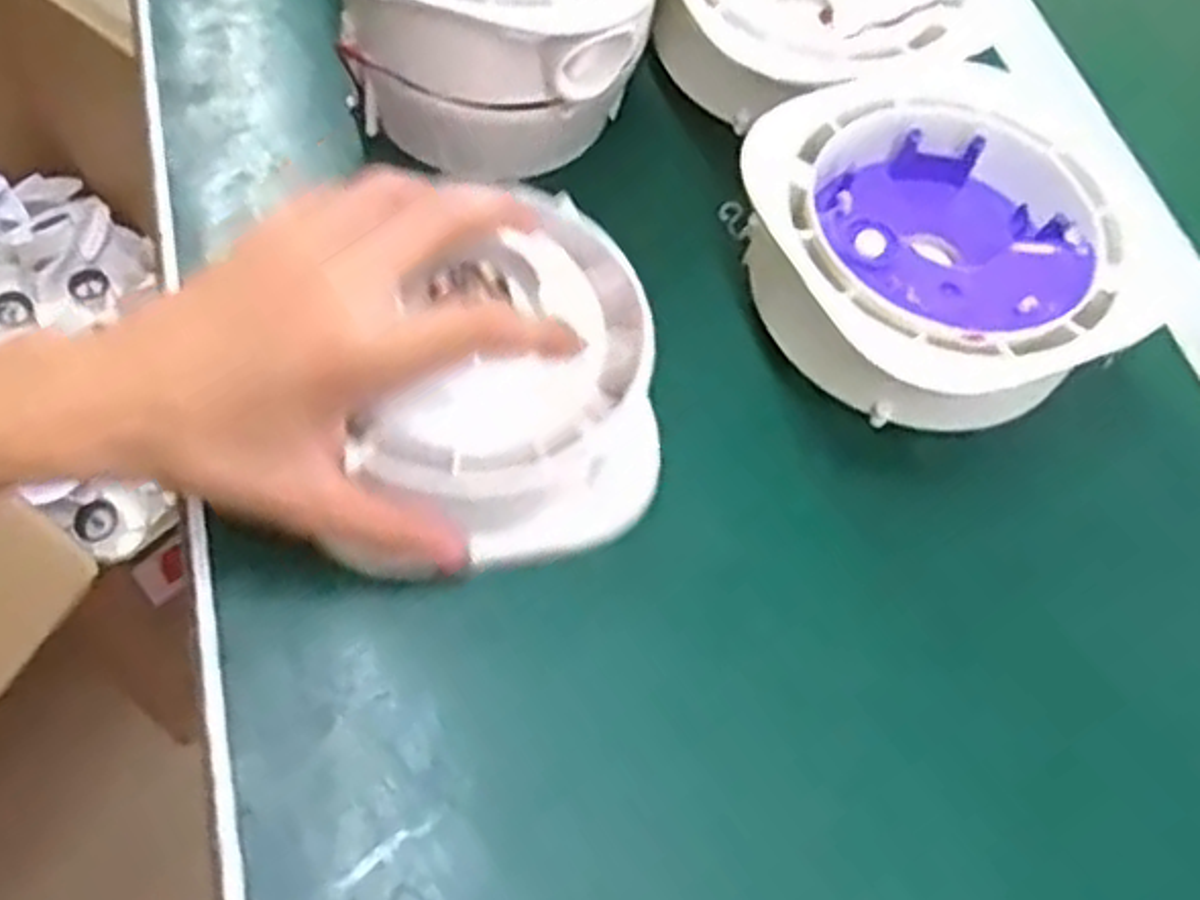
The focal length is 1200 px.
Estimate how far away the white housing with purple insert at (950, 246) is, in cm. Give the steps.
Edges: (744, 262), (1154, 265)
Physical span ≈ 15.5 cm
Apparent span = √((1154 - 744)² + (265 - 262)²) = 410 px
Distance from the camera = focal length × physical span / apparent span = 1200 × 15.5 / 410 = 45.4 cm
